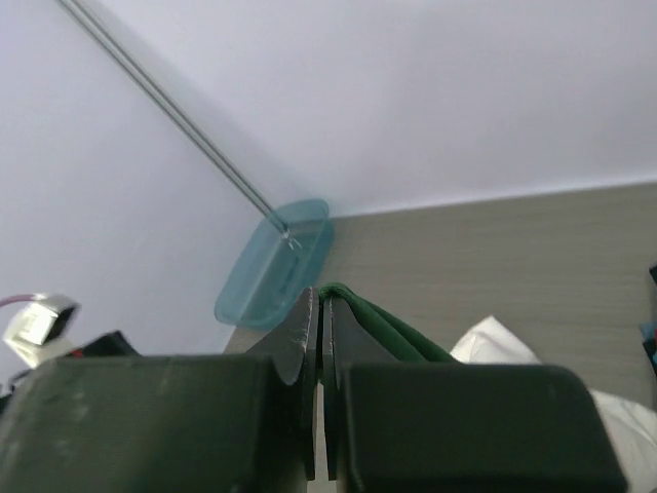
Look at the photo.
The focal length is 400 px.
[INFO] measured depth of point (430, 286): 755 mm
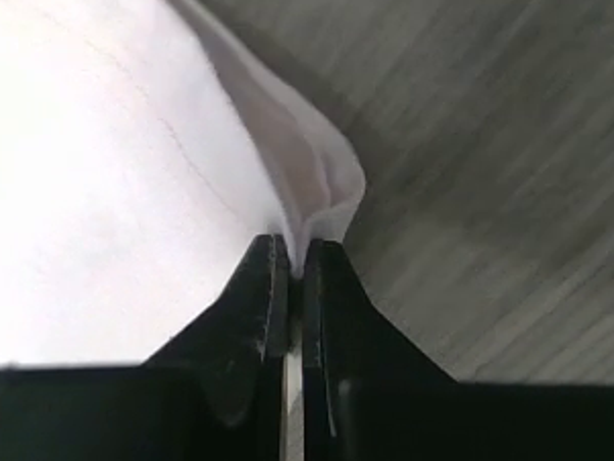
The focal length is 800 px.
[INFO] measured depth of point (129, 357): 211 mm
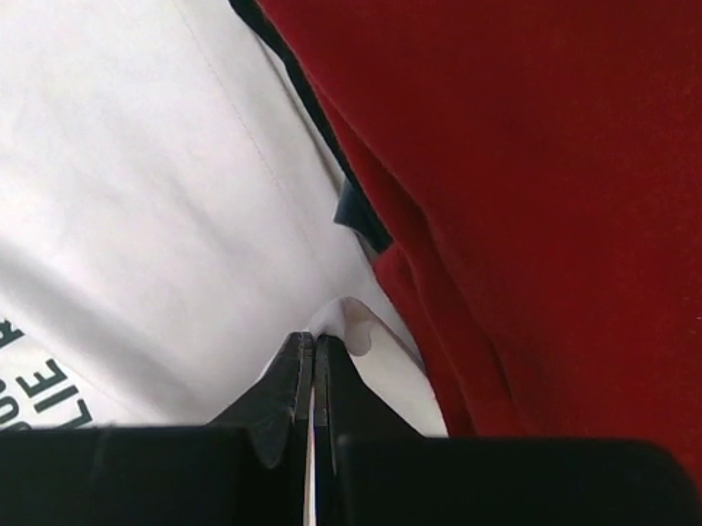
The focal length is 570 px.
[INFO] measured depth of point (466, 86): 109 mm
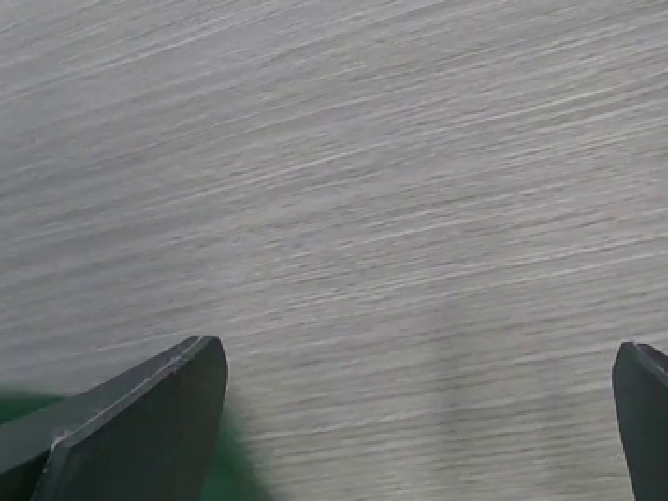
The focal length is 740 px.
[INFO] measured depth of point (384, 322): 297 mm
